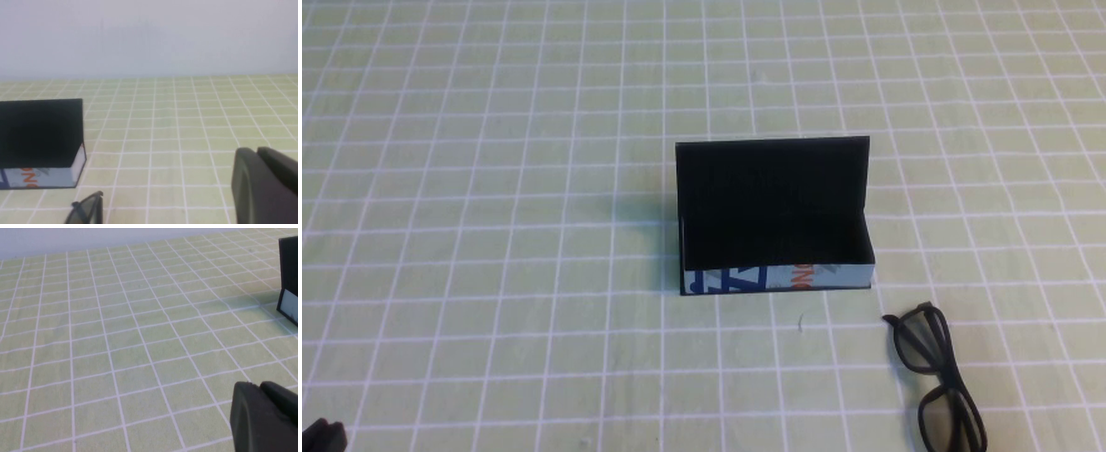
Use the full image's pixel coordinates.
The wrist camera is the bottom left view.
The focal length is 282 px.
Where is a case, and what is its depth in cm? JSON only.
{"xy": [289, 274], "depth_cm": 39.5}
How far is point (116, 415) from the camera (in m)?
0.284
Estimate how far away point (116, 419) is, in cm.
28.1
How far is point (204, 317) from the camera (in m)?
0.418
